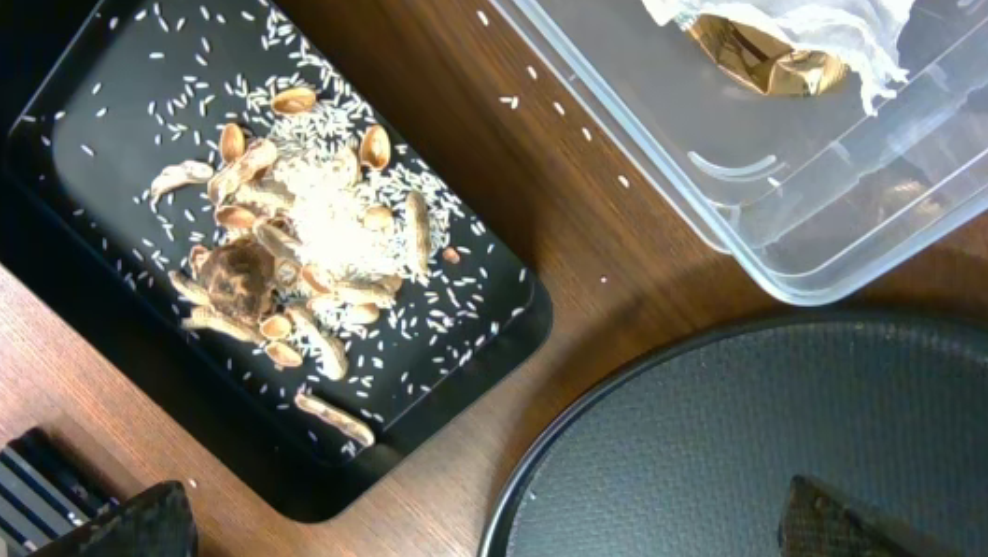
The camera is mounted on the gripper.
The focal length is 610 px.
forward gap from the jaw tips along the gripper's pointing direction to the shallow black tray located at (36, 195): 241 mm
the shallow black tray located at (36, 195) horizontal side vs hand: left
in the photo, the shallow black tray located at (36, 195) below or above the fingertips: above
